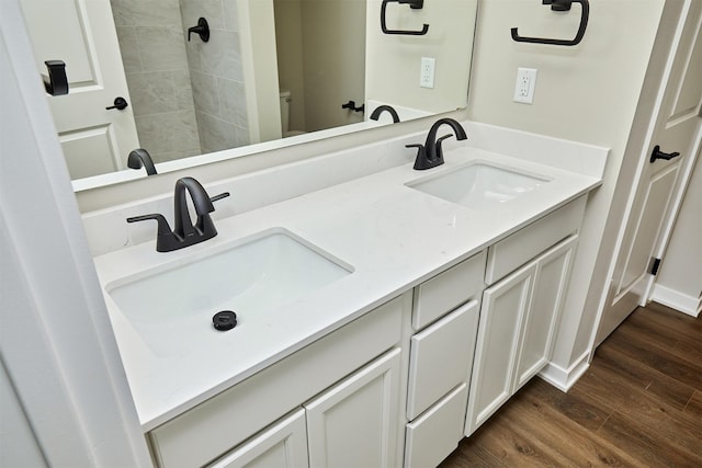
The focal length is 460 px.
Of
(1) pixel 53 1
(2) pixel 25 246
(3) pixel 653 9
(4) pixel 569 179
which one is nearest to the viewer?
(2) pixel 25 246

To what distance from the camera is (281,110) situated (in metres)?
1.35

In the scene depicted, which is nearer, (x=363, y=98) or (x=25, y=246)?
(x=25, y=246)

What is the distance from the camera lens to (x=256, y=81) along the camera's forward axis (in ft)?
4.19

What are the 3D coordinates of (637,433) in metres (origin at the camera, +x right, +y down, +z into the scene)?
(1.06, 0.74, 1.70)

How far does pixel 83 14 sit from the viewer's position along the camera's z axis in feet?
3.19

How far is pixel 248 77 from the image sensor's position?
1263 mm

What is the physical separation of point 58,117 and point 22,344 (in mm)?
781

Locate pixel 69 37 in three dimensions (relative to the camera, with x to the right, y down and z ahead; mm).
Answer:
(-591, -412, 961)

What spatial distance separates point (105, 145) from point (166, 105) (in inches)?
6.8

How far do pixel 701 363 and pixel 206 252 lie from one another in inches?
86.4

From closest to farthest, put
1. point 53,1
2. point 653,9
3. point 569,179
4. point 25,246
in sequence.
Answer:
point 25,246 → point 53,1 → point 653,9 → point 569,179

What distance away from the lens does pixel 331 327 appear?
0.85 metres

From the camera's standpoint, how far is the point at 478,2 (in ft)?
5.61

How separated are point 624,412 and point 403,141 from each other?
53.5 inches

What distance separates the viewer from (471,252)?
1.12m

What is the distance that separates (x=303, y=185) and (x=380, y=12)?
27.6 inches

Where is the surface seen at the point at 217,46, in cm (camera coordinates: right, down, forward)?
(-34, -48, 118)

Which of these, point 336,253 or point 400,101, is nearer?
point 336,253

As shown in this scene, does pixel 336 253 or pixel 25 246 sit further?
pixel 336 253

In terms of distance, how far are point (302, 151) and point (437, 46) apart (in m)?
0.75

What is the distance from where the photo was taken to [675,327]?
7.42 feet

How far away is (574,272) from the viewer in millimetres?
1758
